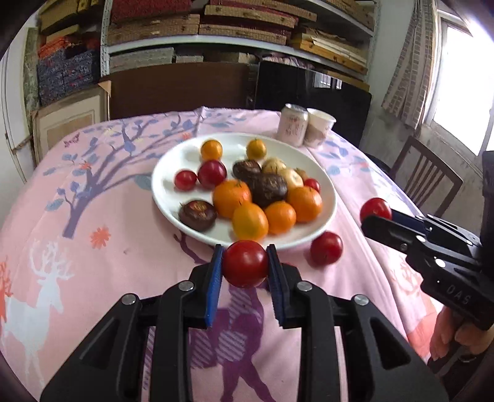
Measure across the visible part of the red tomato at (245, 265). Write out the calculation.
Physical size ≈ 3.0 cm
Edge pixels: (245, 240), (245, 288)
Apparent size = 288 - 240 = 48 px
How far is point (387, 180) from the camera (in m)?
0.356
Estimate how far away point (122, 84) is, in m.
0.743
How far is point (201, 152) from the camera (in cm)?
29.3
